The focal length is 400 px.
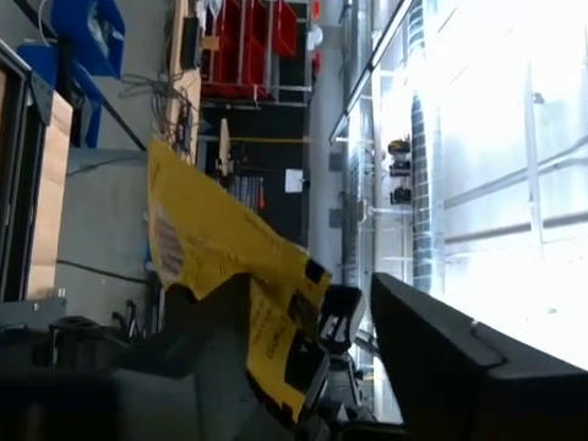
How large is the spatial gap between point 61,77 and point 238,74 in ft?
9.700

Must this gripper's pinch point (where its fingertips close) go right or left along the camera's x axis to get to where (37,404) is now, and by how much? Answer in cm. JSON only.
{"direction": "left", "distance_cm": 2.8}

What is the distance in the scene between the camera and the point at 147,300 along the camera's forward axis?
13.513ft

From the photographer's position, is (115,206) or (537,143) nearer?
(537,143)

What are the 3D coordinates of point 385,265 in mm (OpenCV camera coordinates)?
(1046, 517, 4628)

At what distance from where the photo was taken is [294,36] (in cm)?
498.1

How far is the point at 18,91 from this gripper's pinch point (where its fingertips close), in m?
0.592

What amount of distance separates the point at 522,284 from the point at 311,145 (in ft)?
9.981

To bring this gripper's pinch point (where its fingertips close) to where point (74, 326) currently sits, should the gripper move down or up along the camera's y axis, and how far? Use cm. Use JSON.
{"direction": "down", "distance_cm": 11.4}

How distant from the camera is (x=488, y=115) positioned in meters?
3.495

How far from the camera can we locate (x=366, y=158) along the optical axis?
515.7 cm

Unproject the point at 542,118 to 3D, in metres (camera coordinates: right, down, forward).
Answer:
(1.759, -0.727, 2.883)

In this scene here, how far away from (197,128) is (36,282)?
1.913 meters

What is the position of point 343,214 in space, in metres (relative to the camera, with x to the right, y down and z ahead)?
(0.637, -0.071, 5.210)

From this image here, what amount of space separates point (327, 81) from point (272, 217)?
78.04 inches

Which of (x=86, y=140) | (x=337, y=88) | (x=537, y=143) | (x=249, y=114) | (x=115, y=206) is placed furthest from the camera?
(x=337, y=88)

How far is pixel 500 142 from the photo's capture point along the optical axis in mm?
3298

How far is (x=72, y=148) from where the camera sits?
200.7 cm

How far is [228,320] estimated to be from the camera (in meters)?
0.077

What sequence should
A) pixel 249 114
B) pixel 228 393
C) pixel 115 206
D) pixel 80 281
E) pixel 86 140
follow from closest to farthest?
pixel 228 393 < pixel 86 140 < pixel 80 281 < pixel 115 206 < pixel 249 114

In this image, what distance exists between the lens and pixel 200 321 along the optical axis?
74 mm

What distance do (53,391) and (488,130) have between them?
153.85 inches

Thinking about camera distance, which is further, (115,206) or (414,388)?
(115,206)

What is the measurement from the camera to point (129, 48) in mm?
3126

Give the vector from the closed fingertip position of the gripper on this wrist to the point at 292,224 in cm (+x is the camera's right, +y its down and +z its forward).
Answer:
(-3.7, 3.5, 489.1)

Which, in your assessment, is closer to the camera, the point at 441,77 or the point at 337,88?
the point at 441,77

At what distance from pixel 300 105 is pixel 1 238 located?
16.226 ft
